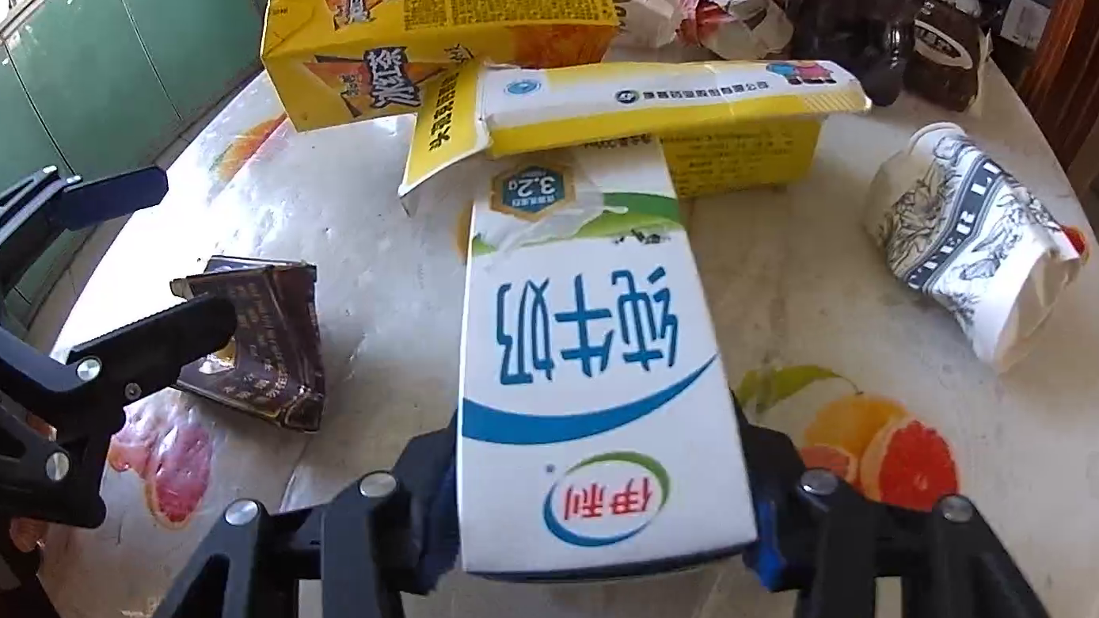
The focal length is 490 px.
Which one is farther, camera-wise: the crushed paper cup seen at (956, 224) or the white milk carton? crushed paper cup
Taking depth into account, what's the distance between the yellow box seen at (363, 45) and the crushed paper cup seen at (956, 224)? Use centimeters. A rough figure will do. 20
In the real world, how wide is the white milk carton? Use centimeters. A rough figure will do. 5
